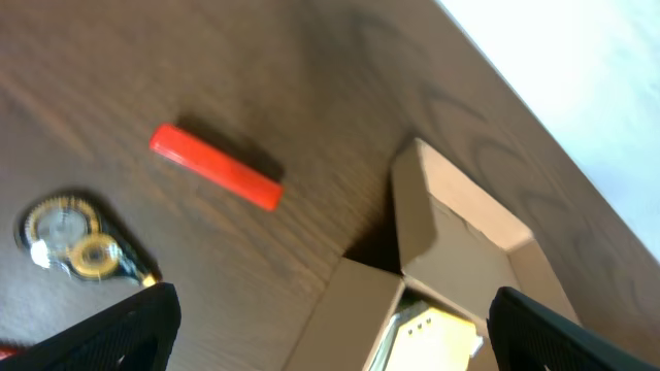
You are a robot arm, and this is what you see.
The red box cutter at 172,143: nearer than 3 in to the end effector's fingertips?
A. Yes B. No
B

